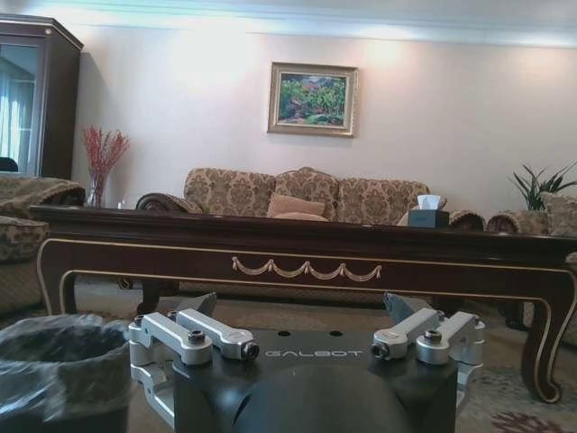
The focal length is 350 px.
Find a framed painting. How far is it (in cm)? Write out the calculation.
Position in the image: (313, 100)
Edges: (270, 97), (355, 102)
Size in the image = √((355 - 270)² + (102 - 97)²) = 85 px
Actual size ≈ 79.6 cm
Depth = focal length · actual size / size in the image = 350 · 79.6 / 85 = 327.8 cm
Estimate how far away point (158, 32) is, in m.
3.334
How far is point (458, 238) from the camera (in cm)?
106.5
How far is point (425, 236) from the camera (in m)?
1.064
